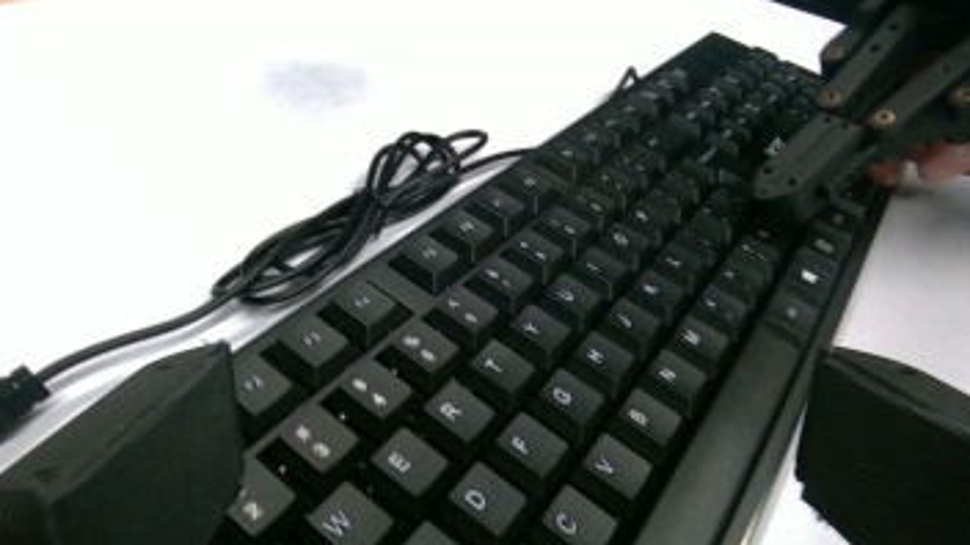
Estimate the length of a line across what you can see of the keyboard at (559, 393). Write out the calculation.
Actual size ≈ 13.2 cm
Opposite edges: (318, 295), (770, 479)
Size in pixels = sqrt((770 - 318)^2 + (479 - 295)^2) = 488 px
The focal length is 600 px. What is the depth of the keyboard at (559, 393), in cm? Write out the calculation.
Depth = focal length * actual size / size in pixels = 600 * 13.2 / 488 = 16.2 cm
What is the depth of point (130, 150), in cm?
23.6
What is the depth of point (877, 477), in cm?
7.6
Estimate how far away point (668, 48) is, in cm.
37.2
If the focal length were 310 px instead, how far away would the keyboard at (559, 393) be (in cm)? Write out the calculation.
Depth = focal length * actual size / size in pixels = 310 * 13.2 / 488 = 8.4 cm
